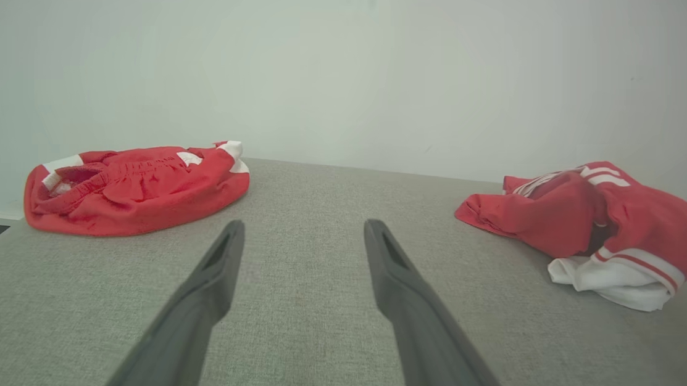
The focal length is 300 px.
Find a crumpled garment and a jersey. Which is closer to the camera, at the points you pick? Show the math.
Crumpled garment: at (136, 187), depth ≈ 28.8 cm
Jersey: at (590, 223), depth ≈ 25.9 cm
Comparison: 25.9 < 28.8
Answer: jersey
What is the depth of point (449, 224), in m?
0.341
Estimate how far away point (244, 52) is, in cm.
54.5
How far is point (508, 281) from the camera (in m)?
0.272
